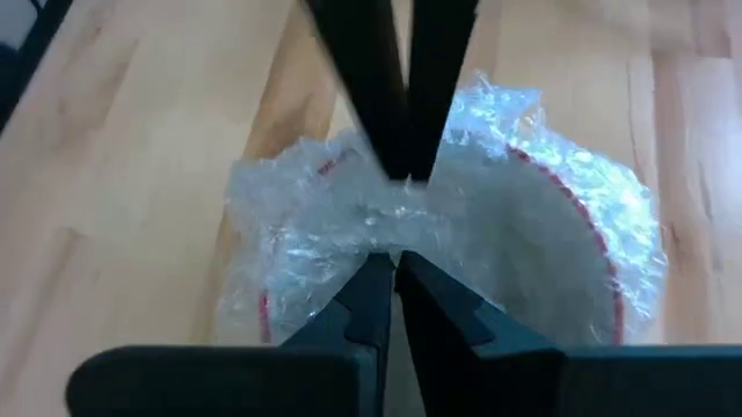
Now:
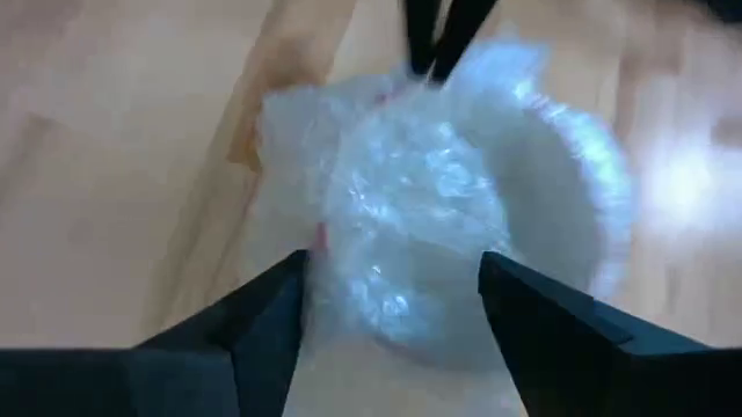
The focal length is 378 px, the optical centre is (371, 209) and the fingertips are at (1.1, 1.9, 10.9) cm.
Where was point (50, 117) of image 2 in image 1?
[77, 228]
